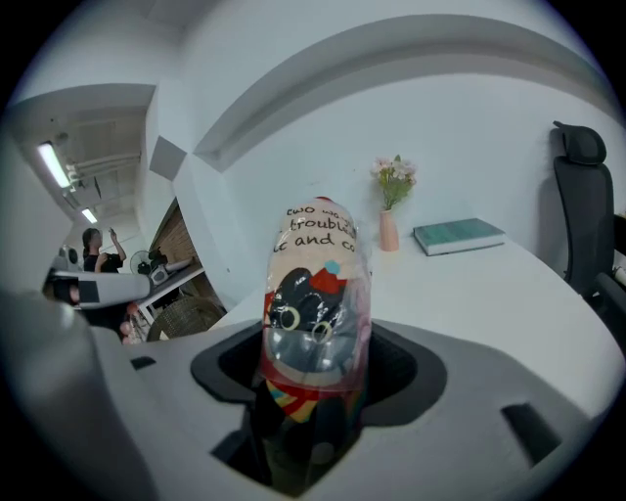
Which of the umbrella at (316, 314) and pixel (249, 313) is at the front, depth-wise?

Weighing the umbrella at (316, 314) against pixel (249, 313) for camera distance, the nearer is the umbrella at (316, 314).

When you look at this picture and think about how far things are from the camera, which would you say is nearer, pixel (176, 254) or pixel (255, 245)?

Between pixel (176, 254) and pixel (255, 245), the lens is nearest to pixel (255, 245).

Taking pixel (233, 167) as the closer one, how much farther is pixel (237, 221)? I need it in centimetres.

The front-to-back separation from pixel (233, 167) back to pixel (237, 221) is 13.7 centimetres.

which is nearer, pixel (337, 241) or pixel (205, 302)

Of pixel (337, 241) and pixel (205, 302), the one in front from the camera's view is pixel (337, 241).

